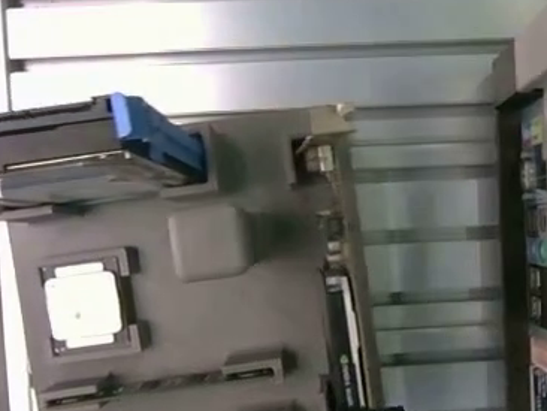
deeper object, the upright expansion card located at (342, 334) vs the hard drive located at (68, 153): upright expansion card
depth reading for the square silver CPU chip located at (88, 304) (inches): 14
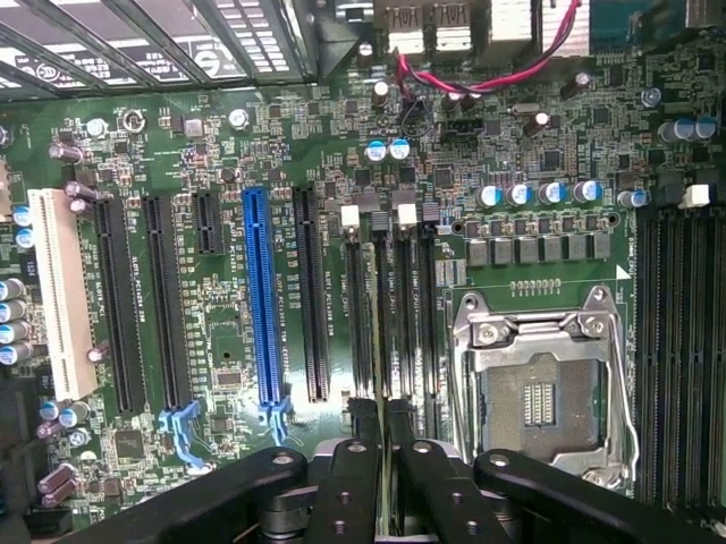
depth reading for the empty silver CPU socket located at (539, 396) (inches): 8
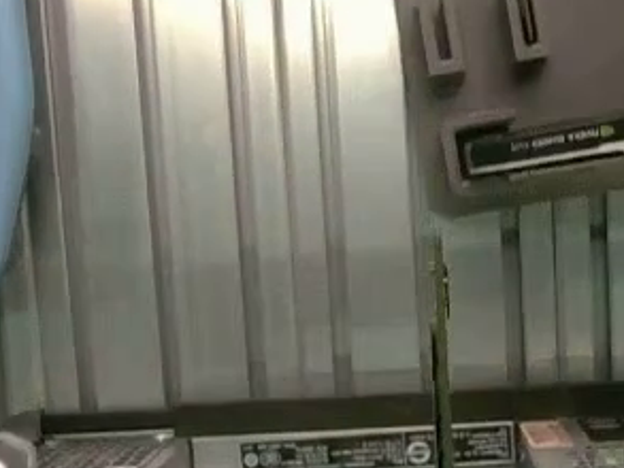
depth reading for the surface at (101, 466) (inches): 14
